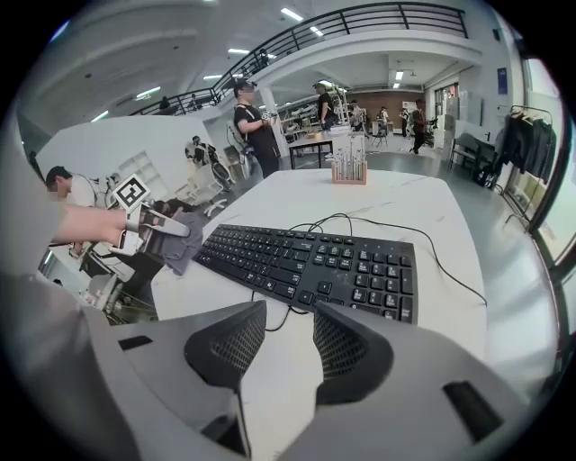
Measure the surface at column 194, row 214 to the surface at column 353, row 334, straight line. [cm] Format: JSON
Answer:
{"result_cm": 38.1}
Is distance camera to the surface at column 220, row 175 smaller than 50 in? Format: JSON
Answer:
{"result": false}
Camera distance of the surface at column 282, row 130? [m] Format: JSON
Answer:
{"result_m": 3.473}
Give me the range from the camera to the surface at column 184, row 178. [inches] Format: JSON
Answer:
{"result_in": 101.2}
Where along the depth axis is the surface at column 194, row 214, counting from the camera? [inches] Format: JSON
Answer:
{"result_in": 12.0}
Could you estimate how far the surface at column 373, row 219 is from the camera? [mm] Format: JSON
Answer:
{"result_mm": 247}
